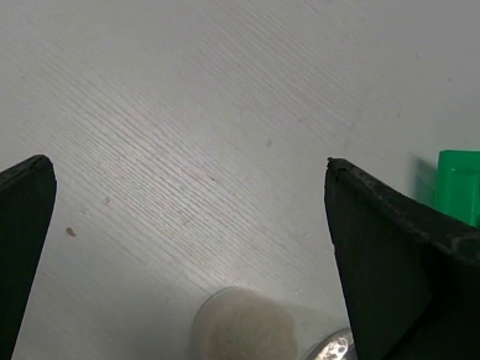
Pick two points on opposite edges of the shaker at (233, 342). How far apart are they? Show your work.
True size ≈ 7.1 cm
Edges: (189, 342), (297, 342)
Size in pixels = 297 - 189 = 108 px
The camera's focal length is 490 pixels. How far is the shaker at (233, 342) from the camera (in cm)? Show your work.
Depth = focal length * true size / size in pixels = 490 * 7.1 / 108 = 32.2 cm
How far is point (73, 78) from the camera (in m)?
0.333
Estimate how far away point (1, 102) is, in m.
0.316
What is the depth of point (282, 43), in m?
0.385
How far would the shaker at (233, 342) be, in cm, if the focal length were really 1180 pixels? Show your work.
Depth = focal length * true size / size in pixels = 1180 * 7.1 / 108 = 77.6 cm
